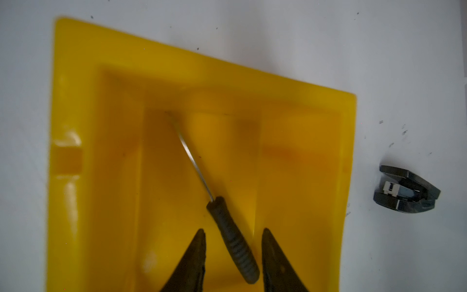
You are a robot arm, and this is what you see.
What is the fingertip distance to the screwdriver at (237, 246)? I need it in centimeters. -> 4.6
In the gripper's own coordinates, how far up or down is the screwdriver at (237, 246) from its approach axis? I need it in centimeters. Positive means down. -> 4.0
